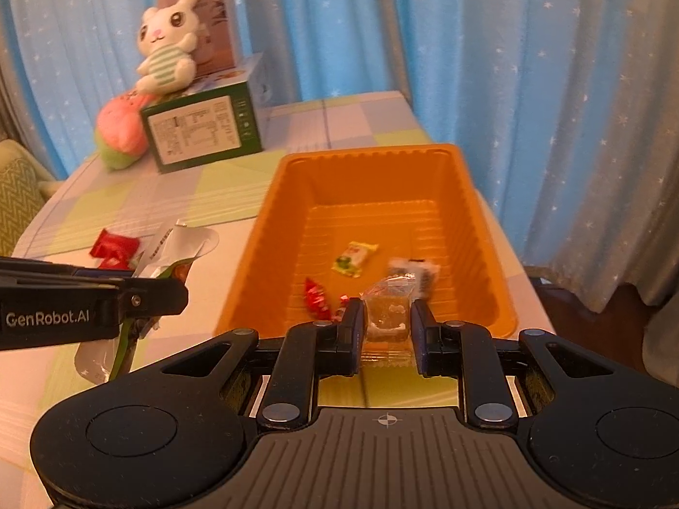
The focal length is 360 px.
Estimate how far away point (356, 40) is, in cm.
78.7
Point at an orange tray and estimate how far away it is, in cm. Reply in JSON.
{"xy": [410, 201], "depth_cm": 44.8}
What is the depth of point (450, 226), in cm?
38.3
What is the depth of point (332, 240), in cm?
40.3
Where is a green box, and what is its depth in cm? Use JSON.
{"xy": [213, 120], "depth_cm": 52.7}
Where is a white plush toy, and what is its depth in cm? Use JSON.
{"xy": [168, 33], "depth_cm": 45.8}
